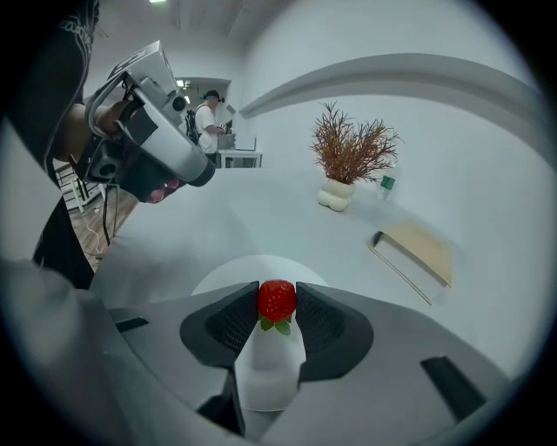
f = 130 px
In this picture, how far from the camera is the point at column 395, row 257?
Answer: 18 cm.
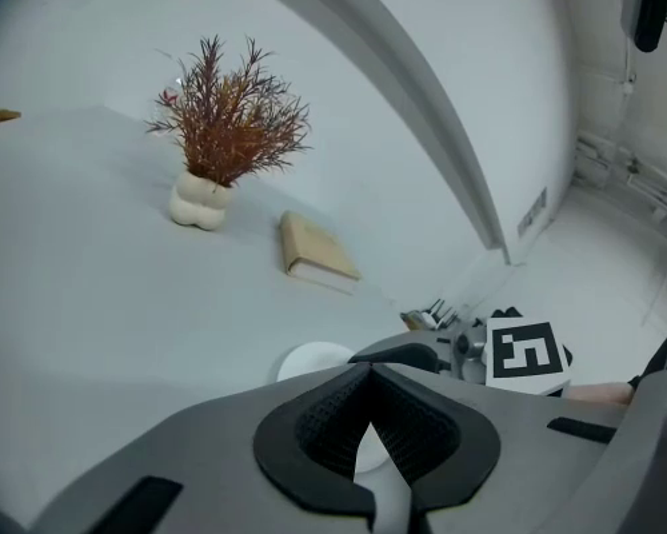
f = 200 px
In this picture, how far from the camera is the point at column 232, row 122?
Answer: 21 cm.
